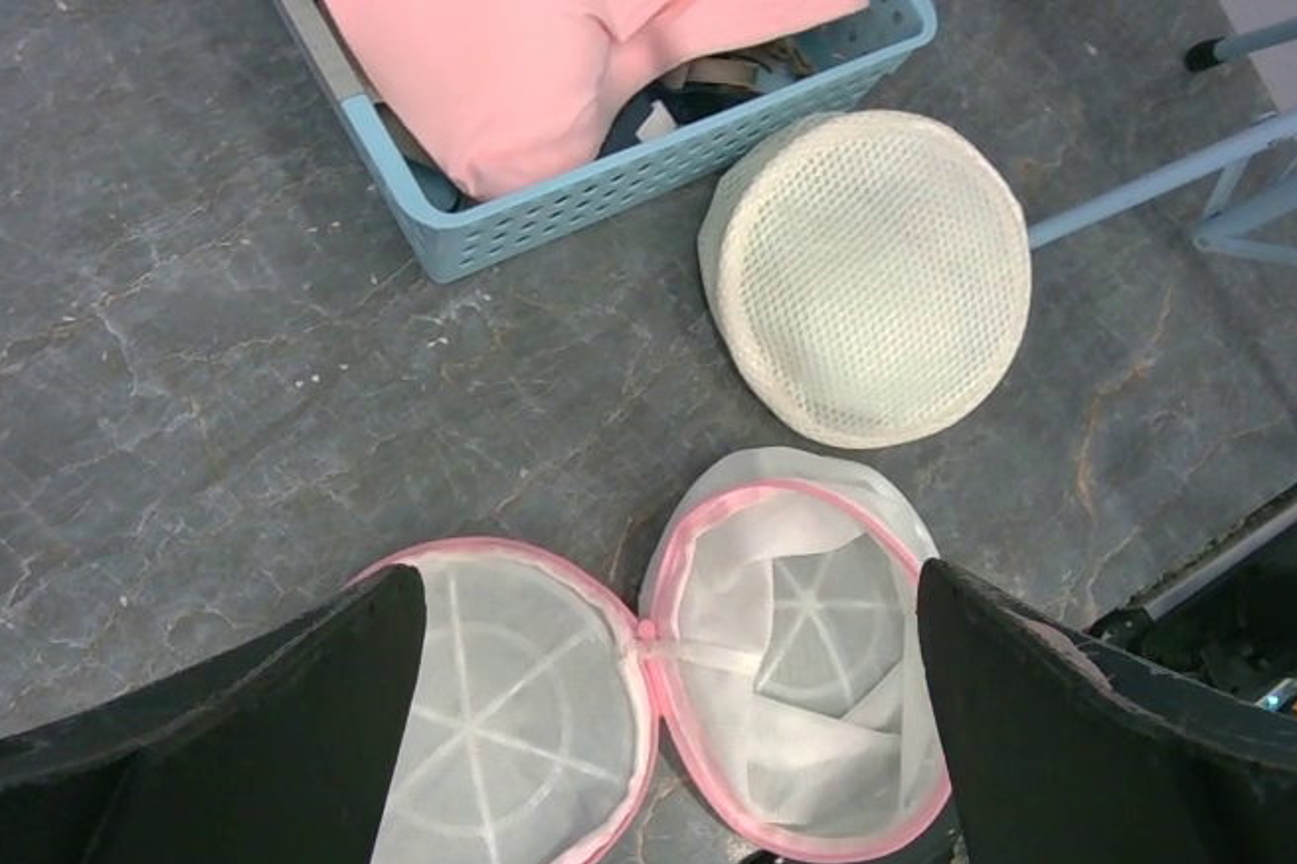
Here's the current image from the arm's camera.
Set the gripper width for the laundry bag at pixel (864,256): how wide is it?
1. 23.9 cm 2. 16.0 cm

2.

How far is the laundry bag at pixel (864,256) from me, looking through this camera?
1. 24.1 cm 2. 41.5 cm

2.

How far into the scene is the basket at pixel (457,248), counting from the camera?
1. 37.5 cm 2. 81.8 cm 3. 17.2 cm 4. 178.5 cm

1.

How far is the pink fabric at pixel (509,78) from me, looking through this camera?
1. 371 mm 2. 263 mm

1.

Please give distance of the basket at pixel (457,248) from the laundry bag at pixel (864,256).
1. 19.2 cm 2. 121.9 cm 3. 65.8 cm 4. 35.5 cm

1.

